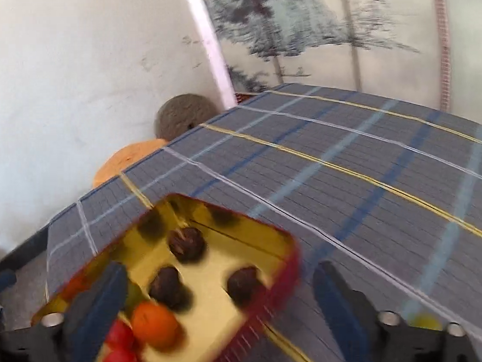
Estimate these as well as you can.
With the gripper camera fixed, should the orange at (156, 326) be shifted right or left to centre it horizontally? Right
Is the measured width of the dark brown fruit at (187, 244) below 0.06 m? Yep
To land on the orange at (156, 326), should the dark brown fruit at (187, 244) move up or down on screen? Down
